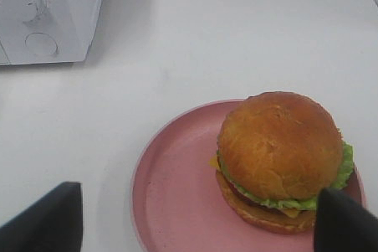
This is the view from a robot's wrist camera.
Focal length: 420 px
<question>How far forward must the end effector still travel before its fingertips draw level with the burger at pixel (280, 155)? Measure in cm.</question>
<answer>about 16.8 cm</answer>
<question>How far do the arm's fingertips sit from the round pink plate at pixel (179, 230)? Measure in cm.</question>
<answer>about 24.9 cm</answer>
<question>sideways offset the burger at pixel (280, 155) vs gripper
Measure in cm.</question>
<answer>right: 5.9 cm</answer>
